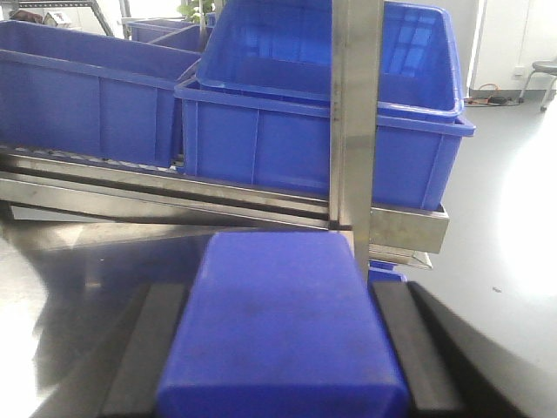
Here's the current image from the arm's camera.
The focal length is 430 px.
Input: depth from camera for the surface at (95, 153)
Measure in cm.
Output: 78.1
Input: depth from camera for the surface at (51, 51)
Measure in cm.
Output: 93.1
Input: depth from camera for the surface at (544, 312)
Measure in cm.
Output: 149.8
